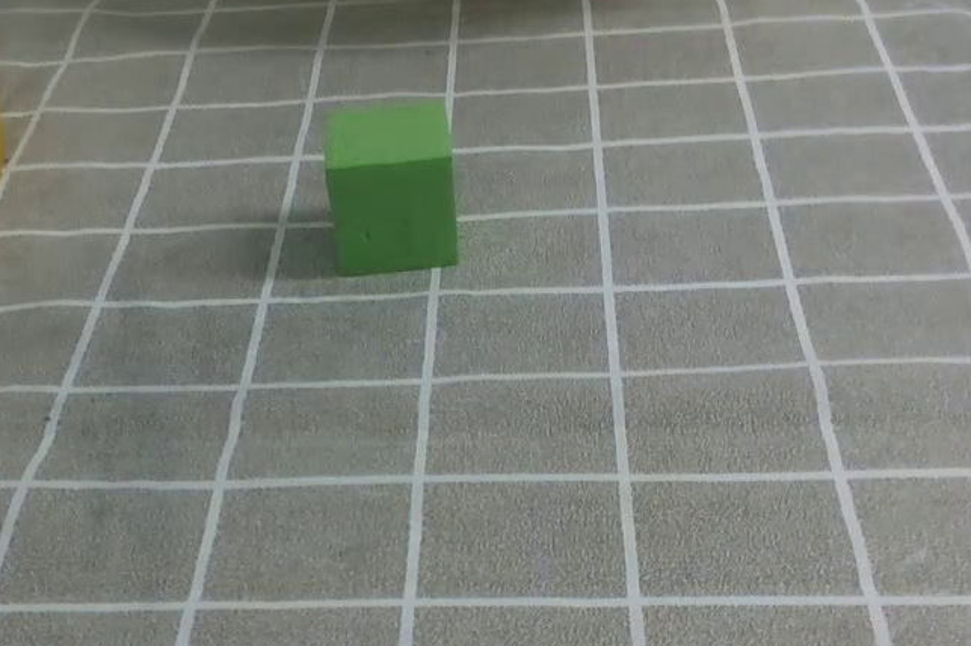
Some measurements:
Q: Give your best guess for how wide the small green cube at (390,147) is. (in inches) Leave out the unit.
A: 1.3
